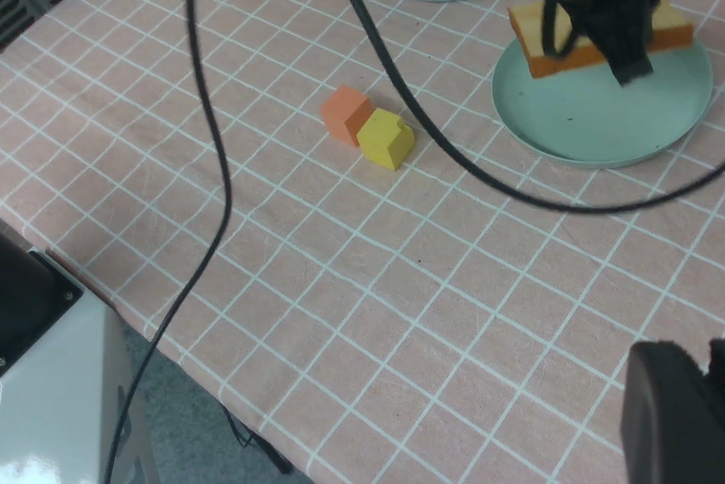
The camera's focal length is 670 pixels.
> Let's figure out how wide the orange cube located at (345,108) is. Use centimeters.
4.2 cm
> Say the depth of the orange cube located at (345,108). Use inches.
23.5 in
